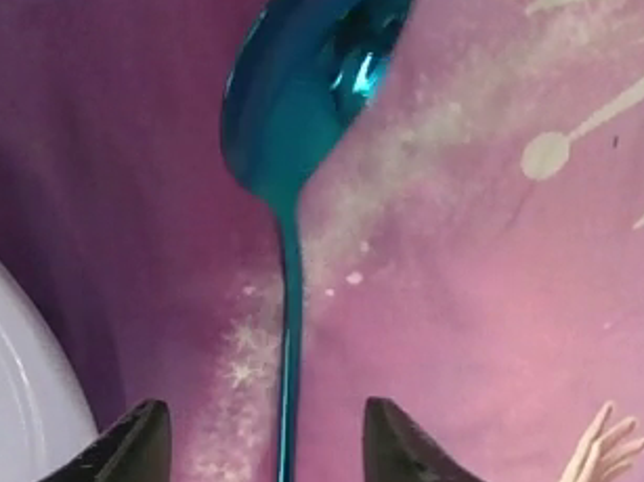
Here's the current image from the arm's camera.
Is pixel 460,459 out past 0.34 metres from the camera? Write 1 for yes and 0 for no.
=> 0
